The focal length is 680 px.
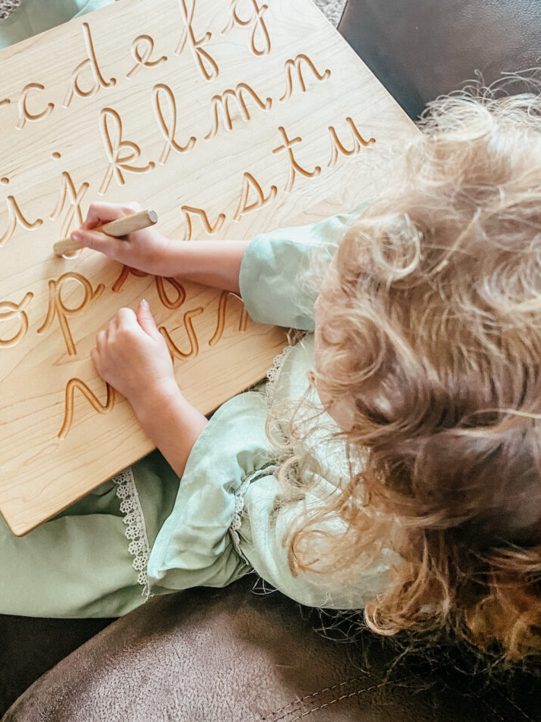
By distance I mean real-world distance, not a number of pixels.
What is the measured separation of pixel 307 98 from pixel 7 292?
1.21 ft

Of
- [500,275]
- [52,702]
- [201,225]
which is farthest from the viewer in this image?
[201,225]

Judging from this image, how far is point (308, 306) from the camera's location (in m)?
0.65

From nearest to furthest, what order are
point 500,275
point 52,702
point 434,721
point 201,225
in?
1. point 500,275
2. point 434,721
3. point 52,702
4. point 201,225

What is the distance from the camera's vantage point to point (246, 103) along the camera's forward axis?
0.70 metres

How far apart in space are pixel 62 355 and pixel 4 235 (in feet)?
0.42

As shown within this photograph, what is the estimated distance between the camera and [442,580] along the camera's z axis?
1.50 feet

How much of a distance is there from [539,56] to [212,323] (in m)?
0.40

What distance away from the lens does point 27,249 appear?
2.06 ft

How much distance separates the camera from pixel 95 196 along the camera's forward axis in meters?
0.65

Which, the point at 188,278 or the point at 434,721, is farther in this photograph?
the point at 188,278

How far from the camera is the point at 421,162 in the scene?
18.8 inches

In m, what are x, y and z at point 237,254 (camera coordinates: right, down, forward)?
(-0.03, -0.10, 0.65)

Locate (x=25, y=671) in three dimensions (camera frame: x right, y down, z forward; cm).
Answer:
(-24, 30, 67)

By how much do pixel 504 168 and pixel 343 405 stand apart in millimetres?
182

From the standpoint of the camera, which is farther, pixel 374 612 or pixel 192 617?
pixel 192 617

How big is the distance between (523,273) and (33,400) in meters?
0.42

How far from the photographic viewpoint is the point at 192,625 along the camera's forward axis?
1.92 feet

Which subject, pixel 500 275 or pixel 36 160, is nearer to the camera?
pixel 500 275

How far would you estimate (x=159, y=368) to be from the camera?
61 cm

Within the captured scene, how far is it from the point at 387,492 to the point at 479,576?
8 cm

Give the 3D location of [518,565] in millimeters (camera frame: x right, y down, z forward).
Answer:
(149, 122, 423)

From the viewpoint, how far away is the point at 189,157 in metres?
0.68
